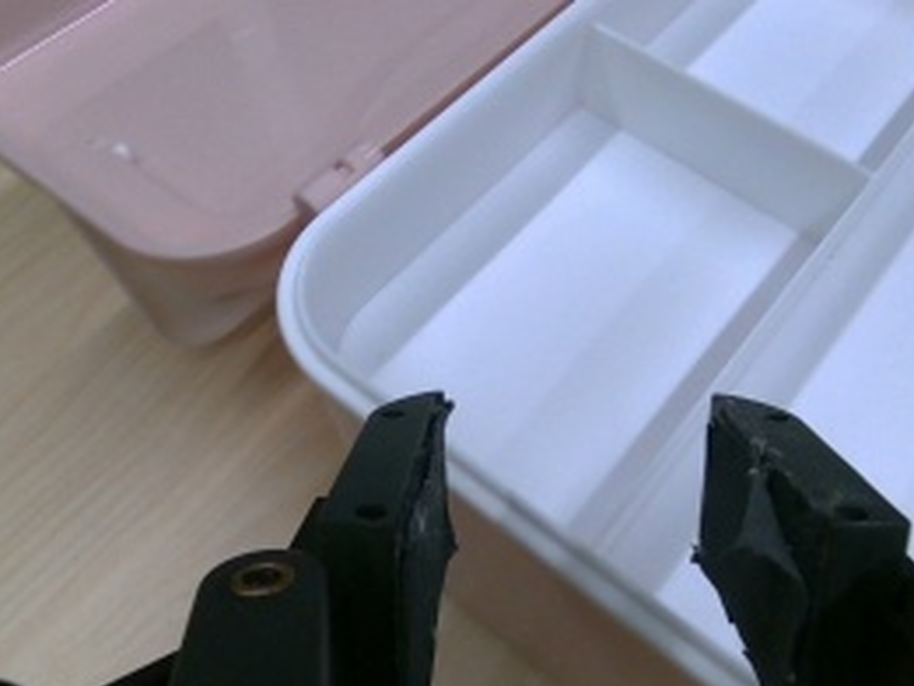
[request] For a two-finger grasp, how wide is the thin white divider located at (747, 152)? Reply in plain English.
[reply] 19 millimeters wide.
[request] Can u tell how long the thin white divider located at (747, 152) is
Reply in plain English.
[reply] Approximately 70 millimeters.
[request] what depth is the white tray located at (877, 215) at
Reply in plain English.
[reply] Around 189 millimeters.
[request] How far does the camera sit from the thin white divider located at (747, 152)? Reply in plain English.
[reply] Somewhere near 180 millimeters.
